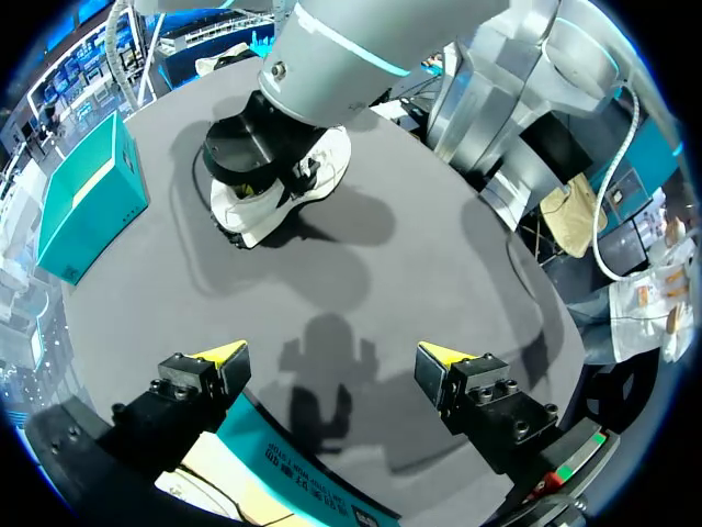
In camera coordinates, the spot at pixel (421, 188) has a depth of 444 mm.
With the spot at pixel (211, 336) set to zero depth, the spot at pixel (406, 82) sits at 686 mm.
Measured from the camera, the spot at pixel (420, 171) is 464 mm away.
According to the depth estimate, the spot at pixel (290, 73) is 116 mm from the camera.
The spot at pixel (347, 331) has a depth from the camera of 324 mm.
